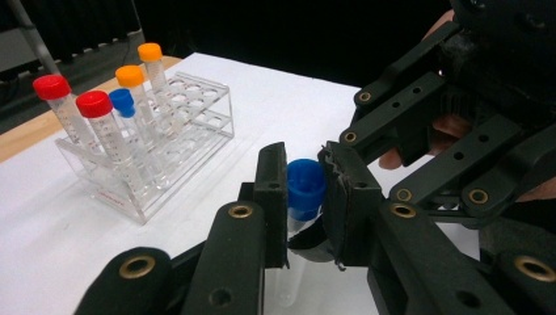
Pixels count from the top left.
The z-distance from the camera to the blue cap at (304, 189) is 3.5 inches.
Weighing pixel (129, 33) against pixel (152, 58) for camera distance, the nearer is pixel (152, 58).
As far as I can tell, pixel (510, 189) is 3.5 inches from the camera.
